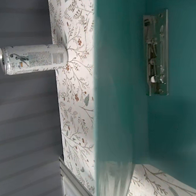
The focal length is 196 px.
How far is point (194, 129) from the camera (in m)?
0.23
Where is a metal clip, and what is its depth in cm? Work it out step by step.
Pixel: (157, 52)
Opposite edges: (145, 52), (168, 52)
Apparent span = 168 − 145 = 23 px
True span ≈ 2.9 cm
Depth = focal length × true span ÷ apparent span = 196 × 2.9 ÷ 23 = 24.7 cm
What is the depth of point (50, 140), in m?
0.67
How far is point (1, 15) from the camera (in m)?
0.51
